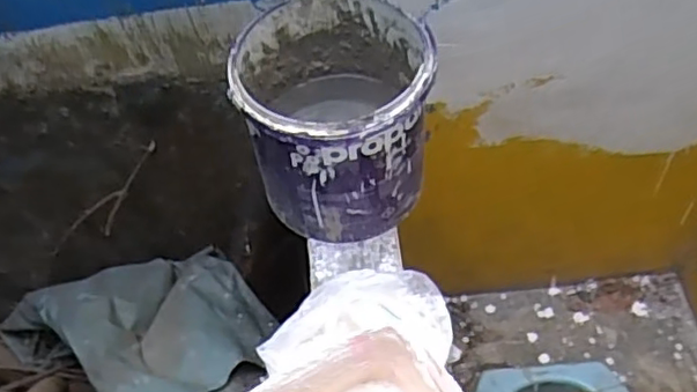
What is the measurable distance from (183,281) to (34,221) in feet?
0.949

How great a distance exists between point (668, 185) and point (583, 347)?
0.370 meters

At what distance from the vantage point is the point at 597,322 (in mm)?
1437

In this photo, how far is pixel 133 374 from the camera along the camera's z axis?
87.5 cm

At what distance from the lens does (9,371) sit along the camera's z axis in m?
1.247

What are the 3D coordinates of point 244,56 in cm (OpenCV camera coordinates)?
(-10.0, -13.4, 65.9)

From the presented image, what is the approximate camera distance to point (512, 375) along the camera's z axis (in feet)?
4.443

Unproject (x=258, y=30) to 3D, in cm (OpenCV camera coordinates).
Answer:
(-8.8, -16.2, 67.2)

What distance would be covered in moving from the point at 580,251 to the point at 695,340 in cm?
28.4

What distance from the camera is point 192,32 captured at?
865 millimetres

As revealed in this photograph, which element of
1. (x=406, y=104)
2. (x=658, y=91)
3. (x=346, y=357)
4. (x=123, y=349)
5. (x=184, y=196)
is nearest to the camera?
(x=346, y=357)

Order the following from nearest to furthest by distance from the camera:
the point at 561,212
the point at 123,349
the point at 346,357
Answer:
1. the point at 346,357
2. the point at 123,349
3. the point at 561,212

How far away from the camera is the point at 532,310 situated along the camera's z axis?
1.453 metres

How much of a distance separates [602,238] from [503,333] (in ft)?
0.904

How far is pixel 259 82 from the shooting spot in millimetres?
710

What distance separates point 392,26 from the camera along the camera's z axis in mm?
685

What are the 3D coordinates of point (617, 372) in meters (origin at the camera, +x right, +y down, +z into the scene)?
(0.521, 0.342, 1.359)

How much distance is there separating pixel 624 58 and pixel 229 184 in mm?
644

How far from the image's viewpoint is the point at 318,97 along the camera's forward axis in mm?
781

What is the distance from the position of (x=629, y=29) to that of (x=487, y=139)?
254mm

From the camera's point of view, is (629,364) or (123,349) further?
(629,364)

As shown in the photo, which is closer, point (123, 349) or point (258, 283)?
point (123, 349)

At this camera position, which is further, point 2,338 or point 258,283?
point 2,338
